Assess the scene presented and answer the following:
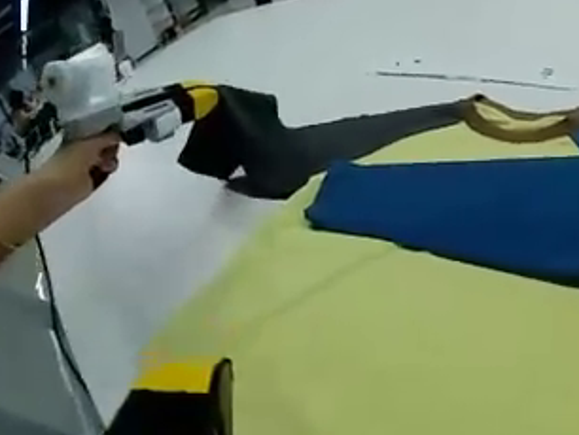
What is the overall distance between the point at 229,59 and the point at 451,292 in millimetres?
944

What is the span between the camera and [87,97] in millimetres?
316

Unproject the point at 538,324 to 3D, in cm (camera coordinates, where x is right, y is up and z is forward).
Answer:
(15.1, -7.2, 21.0)

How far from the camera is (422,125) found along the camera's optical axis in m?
0.41

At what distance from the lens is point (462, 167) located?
1.109ft

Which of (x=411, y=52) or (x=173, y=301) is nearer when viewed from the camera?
(x=173, y=301)

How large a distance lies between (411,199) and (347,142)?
14.0 cm

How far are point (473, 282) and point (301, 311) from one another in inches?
5.27

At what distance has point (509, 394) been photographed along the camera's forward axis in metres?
0.19

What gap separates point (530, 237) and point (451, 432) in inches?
6.05

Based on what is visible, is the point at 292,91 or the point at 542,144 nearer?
the point at 542,144

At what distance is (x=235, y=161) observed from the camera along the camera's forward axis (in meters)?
0.47

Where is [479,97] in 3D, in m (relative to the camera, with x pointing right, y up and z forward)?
(0.211, 0.137, 0.400)

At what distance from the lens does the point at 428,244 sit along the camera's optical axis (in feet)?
0.97

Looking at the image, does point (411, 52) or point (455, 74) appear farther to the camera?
point (411, 52)

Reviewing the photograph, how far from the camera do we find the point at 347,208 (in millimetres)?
364

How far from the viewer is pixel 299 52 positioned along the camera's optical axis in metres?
0.81

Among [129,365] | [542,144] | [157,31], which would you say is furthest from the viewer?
[157,31]

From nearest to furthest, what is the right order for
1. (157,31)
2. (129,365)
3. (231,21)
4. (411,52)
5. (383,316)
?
(383,316) → (129,365) → (411,52) → (231,21) → (157,31)

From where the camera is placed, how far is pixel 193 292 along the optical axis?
0.39 meters

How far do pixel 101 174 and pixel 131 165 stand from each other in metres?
0.40

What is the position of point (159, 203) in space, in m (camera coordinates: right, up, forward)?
(-0.192, 0.017, 0.564)

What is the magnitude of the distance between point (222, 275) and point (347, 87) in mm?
345
